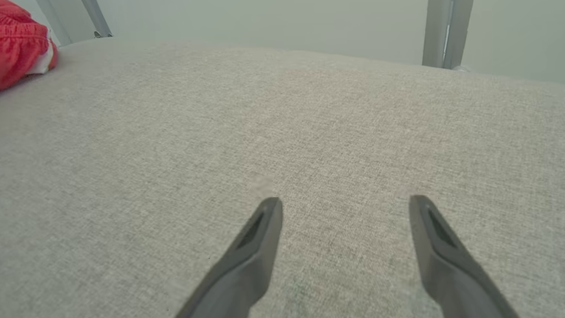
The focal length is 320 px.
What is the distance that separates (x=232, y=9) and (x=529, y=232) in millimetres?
733

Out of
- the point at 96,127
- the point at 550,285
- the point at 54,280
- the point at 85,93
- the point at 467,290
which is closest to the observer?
the point at 467,290

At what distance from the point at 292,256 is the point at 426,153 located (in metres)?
0.098

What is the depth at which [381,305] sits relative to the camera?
0.114 meters

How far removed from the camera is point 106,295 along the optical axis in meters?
0.144

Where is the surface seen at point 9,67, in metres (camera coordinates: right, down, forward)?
(-0.294, -0.098, 0.389)

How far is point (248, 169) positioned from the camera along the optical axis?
19.2 centimetres

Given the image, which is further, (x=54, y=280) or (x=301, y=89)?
(x=301, y=89)

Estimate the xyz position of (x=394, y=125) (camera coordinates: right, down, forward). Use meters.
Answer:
(0.074, -0.022, 0.202)

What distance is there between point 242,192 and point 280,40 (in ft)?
1.927

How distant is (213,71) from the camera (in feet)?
1.066

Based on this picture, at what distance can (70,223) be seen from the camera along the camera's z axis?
0.185 m

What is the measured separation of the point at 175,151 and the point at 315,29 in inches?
19.78

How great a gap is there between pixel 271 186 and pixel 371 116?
89mm

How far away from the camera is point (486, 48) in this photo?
1.577 ft

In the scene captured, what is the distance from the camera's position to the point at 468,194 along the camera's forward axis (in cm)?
14.6

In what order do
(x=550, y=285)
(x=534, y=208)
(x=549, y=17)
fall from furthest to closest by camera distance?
1. (x=549, y=17)
2. (x=534, y=208)
3. (x=550, y=285)

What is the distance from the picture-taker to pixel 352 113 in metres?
0.223

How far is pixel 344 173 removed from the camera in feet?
0.572

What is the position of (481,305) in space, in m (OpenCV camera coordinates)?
(0.043, 0.032, 0.061)

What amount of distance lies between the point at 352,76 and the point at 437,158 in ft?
0.423

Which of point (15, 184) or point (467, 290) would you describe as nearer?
point (467, 290)

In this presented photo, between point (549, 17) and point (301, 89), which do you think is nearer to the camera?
point (301, 89)
